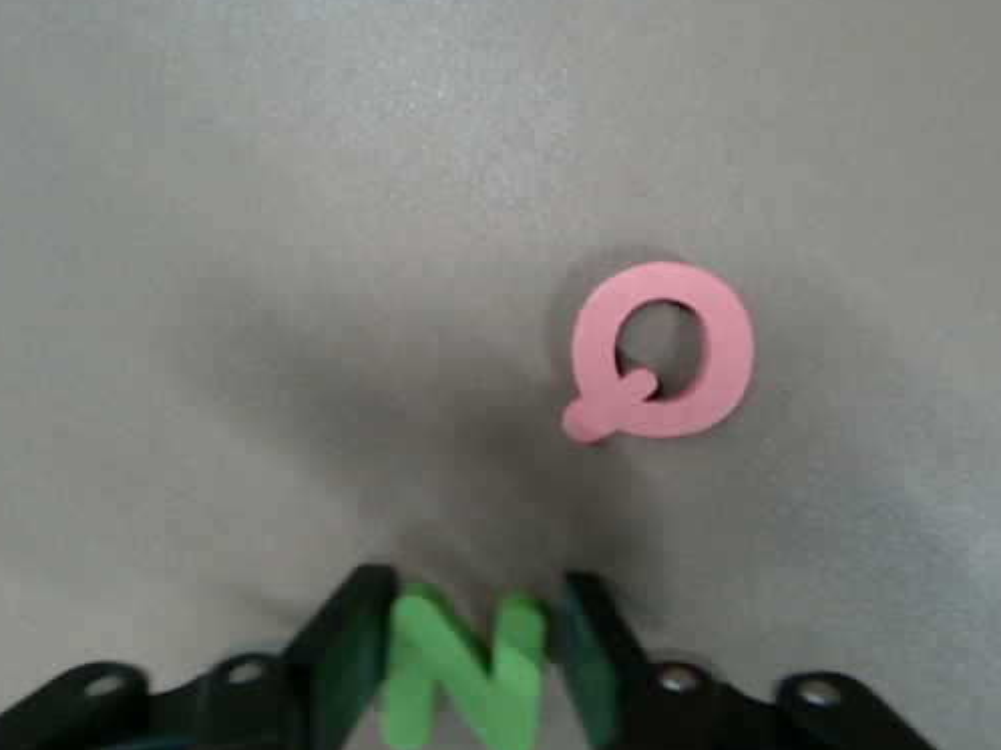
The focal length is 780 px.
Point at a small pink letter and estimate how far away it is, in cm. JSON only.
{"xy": [614, 401], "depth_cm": 14.3}
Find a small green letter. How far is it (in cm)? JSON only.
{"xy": [431, 646], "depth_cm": 14.5}
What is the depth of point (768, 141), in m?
0.143
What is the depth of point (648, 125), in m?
0.144
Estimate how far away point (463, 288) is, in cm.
14.7
